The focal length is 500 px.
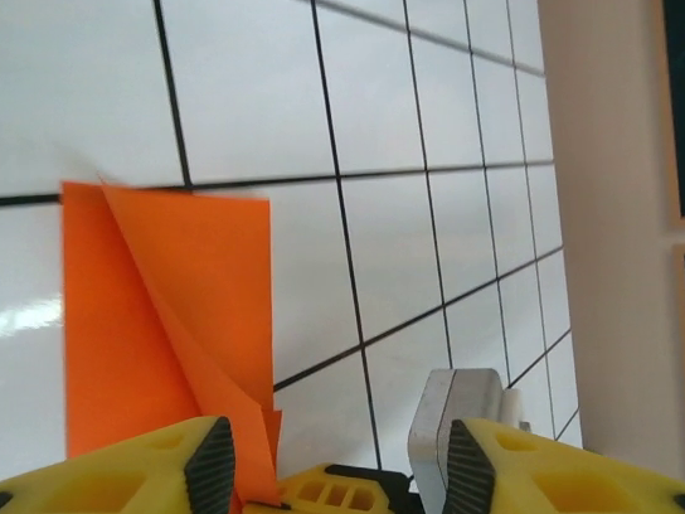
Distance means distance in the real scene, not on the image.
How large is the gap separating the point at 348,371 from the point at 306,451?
50 mm

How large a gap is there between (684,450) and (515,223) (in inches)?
15.89

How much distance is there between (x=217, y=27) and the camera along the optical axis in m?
0.227

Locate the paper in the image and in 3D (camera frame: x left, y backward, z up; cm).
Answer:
(166, 319), at (6.9, -19.5, -2.5)

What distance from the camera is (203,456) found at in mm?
77

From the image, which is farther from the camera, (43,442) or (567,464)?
(43,442)

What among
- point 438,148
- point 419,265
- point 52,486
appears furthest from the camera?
point 438,148

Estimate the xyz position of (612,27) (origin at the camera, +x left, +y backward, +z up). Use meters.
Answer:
(-0.325, -0.601, 0.277)

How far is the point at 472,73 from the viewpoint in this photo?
0.430 m

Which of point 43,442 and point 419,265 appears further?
point 419,265

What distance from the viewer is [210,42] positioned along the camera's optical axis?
0.737 feet

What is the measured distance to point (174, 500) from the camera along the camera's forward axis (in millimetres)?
64

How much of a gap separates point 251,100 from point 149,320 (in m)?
0.116

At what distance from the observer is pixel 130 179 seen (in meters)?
0.193

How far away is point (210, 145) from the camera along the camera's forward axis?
0.728 ft

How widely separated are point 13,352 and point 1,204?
0.158 feet

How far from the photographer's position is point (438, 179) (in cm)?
37.6

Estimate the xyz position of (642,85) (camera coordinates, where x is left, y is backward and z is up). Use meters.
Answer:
(-0.356, -0.592, 0.204)
